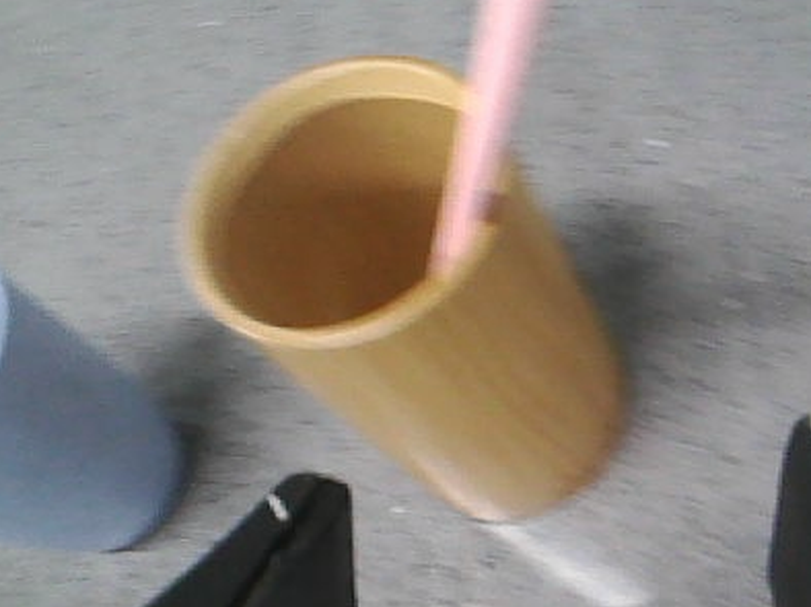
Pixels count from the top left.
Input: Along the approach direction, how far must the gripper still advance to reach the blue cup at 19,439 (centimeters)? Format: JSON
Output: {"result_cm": 15}
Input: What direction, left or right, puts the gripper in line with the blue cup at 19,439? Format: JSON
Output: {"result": "left"}
